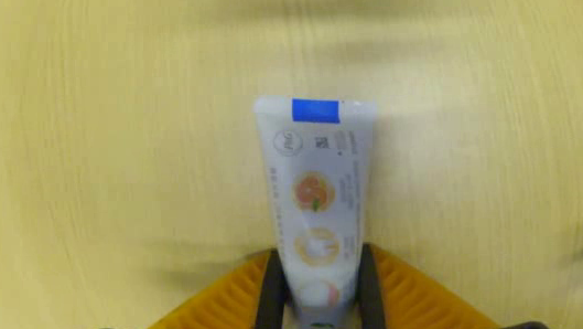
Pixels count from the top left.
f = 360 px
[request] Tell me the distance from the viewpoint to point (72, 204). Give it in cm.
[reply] Somewhere near 16.1 centimetres.
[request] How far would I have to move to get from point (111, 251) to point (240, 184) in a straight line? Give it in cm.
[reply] Looks like 8.3 centimetres.
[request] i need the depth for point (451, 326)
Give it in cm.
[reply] The camera is 8.8 centimetres from point (451, 326).
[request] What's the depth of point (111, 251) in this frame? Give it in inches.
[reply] Estimated at 6.4 inches.
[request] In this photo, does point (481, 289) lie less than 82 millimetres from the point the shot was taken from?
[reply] no
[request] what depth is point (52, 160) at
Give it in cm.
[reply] Estimated at 16.0 centimetres.
